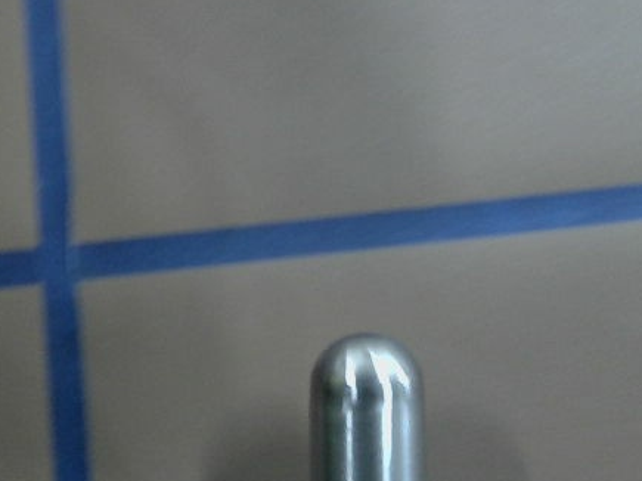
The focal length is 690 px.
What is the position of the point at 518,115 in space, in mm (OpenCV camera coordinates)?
(55, -35, 189)

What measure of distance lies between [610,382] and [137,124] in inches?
5.77

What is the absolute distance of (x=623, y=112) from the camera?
0.620 feet

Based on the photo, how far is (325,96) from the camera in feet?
0.617

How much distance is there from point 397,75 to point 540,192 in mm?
51

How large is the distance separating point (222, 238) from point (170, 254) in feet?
0.048

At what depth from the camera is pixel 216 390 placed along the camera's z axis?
186 mm

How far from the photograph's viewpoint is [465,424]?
18.7 cm

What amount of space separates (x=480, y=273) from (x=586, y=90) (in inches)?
2.32

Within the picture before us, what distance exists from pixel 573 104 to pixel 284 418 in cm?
11.7

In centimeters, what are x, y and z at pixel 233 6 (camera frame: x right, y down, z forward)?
(-2.4, -6.5, 18.8)

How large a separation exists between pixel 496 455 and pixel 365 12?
126 millimetres

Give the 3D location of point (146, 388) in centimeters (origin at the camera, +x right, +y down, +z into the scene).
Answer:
(-4.7, 4.0, 18.6)

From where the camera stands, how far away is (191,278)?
0.612 ft

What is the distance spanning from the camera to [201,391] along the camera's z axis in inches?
7.30

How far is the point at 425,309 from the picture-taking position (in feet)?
0.615

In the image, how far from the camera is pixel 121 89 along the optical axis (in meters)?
0.187

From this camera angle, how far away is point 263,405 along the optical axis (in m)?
0.186
